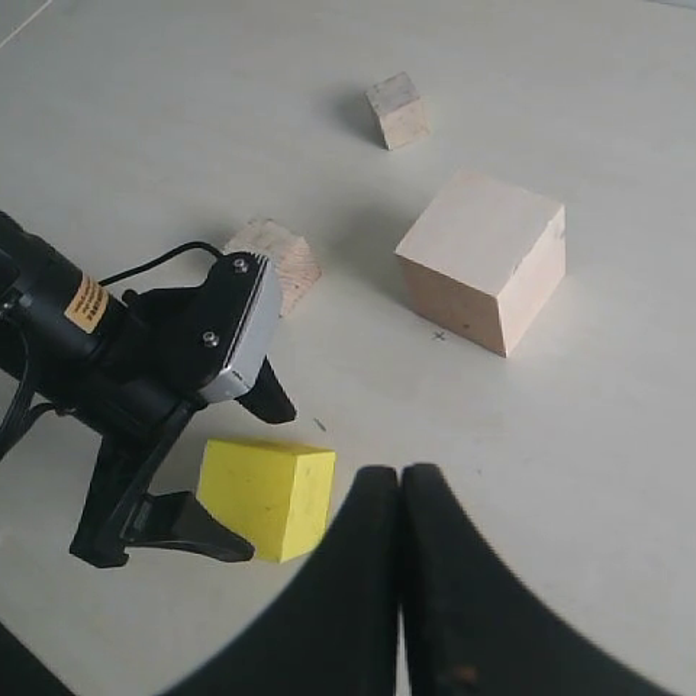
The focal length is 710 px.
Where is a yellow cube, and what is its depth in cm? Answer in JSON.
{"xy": [266, 492], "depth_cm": 41.5}
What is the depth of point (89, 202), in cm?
67.1
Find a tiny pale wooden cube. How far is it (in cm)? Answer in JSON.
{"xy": [395, 100], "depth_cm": 60.1}
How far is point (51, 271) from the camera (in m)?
0.311
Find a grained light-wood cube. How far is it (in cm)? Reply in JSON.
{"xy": [485, 253], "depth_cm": 44.7}
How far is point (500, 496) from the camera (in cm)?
44.7
